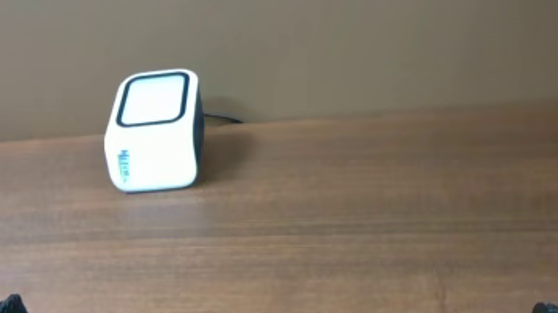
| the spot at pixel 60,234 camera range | 469 millimetres. |
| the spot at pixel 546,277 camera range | 352 millimetres. |
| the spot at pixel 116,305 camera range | 378 millimetres. |
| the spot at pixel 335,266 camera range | 389 millimetres. |
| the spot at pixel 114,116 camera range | 528 millimetres. |
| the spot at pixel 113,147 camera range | 502 millimetres. |
